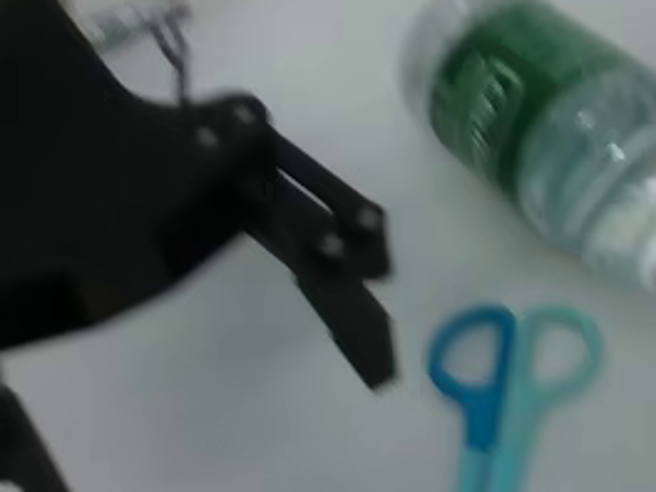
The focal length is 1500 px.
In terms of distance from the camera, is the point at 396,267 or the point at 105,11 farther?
the point at 105,11

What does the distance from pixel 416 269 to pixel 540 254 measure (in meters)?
0.042

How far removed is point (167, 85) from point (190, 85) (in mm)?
11

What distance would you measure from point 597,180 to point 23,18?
0.165m

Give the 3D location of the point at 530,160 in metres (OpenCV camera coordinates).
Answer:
(0.060, -0.026, 0.443)

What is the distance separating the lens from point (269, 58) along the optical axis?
61.3 centimetres

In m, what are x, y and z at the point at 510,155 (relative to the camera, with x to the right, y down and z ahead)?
(0.055, -0.027, 0.450)

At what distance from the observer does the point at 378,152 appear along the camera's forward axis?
21.44 inches

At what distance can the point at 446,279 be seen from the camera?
48.5 cm

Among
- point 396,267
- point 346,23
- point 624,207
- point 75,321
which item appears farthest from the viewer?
point 346,23

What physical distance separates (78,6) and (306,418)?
300 millimetres

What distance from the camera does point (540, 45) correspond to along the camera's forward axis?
45.9 cm

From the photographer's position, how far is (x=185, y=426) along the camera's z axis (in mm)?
481

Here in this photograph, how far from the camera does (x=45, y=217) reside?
314 millimetres

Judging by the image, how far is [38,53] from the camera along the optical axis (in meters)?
0.346

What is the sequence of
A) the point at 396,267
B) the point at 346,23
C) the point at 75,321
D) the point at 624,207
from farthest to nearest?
the point at 346,23
the point at 396,267
the point at 624,207
the point at 75,321

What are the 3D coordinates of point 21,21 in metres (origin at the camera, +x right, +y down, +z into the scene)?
(-0.070, -0.052, 0.354)

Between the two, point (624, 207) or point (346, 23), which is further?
point (346, 23)

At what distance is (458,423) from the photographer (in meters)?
0.441

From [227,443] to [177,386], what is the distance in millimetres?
35

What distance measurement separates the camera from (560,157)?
0.434 meters

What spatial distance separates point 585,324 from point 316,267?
149 mm
